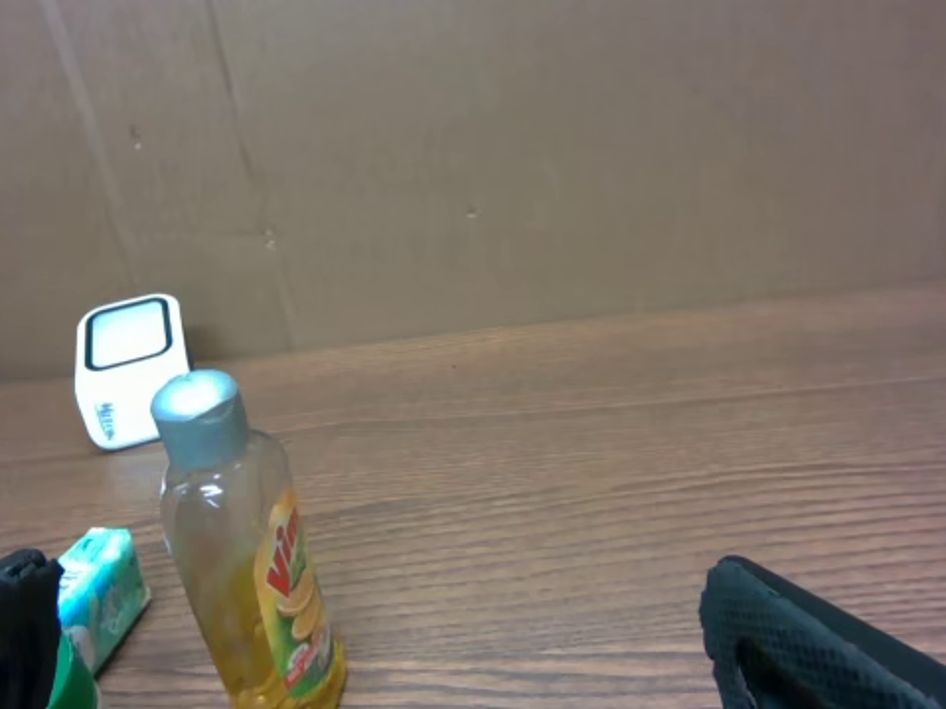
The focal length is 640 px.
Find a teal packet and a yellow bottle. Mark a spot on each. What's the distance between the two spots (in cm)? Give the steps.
Teal packet: pixel (101, 599), depth ≈ 32.0 cm
Yellow bottle: pixel (230, 500), depth ≈ 22.8 cm
Difference across the image ≈ 11.5 cm
Depth difference = 32.0 − 22.8 = 9.2 cm
Total distance = √(difference across the image² + depth difference²) = √(11.5² + 9.2²) = 14.7 cm
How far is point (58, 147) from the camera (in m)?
0.593
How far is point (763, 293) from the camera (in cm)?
60.5
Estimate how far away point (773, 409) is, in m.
0.440
